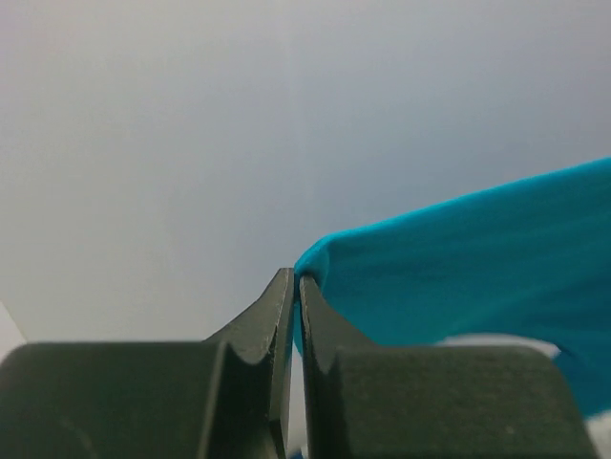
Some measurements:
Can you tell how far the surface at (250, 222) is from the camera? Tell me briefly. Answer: From the viewpoint of this photo, the surface at (250, 222) is 485 mm away.
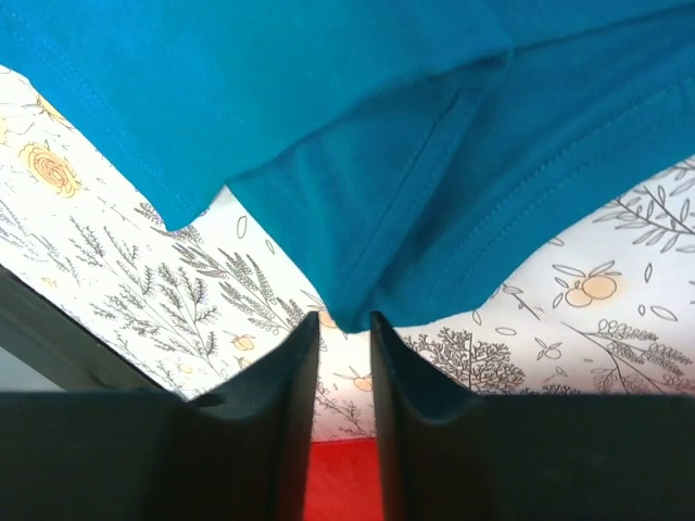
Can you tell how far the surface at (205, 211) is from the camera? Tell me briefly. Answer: From the viewpoint of this photo, the surface at (205, 211) is 171 mm away.
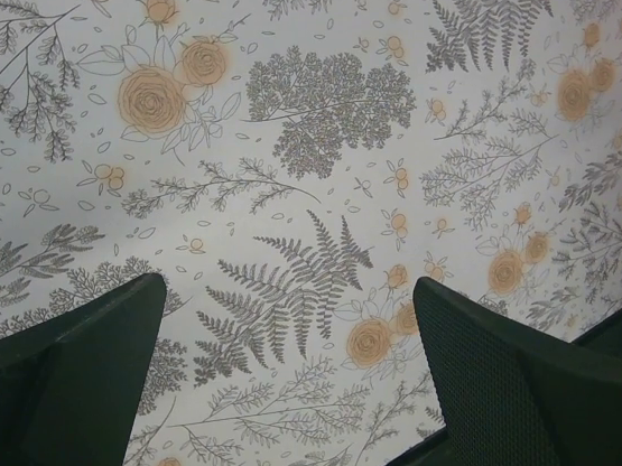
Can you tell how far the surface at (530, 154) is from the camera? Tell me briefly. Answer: From the viewpoint of this photo, the surface at (530, 154) is 394 mm away.
